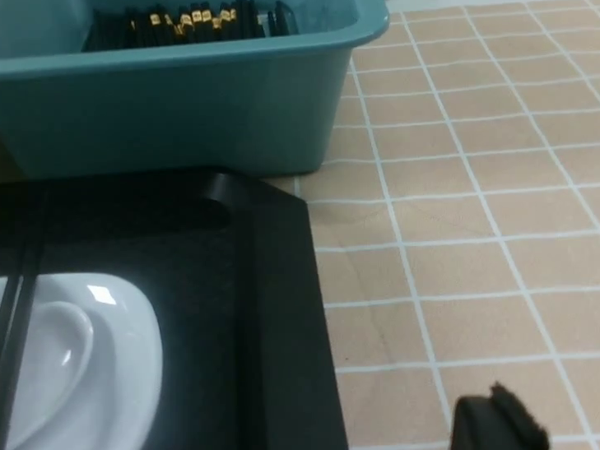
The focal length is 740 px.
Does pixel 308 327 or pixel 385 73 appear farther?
pixel 385 73

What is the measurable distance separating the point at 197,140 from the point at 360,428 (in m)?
0.187

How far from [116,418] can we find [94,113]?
0.557 ft

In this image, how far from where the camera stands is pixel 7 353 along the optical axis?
293 millimetres

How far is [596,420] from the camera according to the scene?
0.284 m

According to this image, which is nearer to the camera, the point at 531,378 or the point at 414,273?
the point at 531,378

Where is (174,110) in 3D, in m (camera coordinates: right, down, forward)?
(-0.064, -0.059, 0.383)

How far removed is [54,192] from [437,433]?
245 millimetres

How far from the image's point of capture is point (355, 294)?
1.143 ft

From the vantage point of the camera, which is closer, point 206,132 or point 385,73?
point 206,132

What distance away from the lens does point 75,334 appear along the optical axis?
0.298 m

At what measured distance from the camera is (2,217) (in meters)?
0.402

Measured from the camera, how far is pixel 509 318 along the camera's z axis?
0.330 meters

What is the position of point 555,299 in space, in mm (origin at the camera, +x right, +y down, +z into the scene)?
(115, 34, 339)

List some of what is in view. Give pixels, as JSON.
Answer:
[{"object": "ragged black lip", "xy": [516, 413]}]

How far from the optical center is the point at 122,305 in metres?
0.296

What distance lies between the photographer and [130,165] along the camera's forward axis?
0.415 m

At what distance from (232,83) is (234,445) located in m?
0.179
